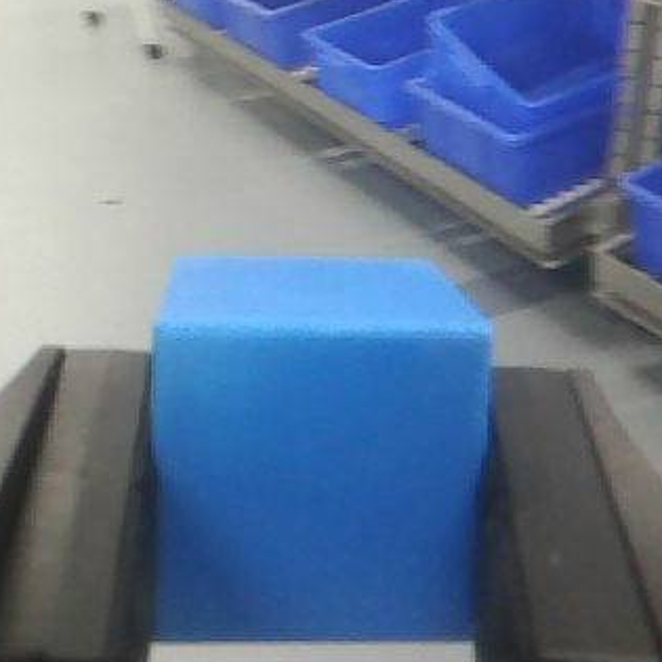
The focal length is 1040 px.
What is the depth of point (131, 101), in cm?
285.6
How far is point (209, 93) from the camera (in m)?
2.894
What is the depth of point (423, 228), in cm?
222.1
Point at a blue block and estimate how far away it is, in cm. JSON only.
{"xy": [322, 383], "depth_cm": 10.1}
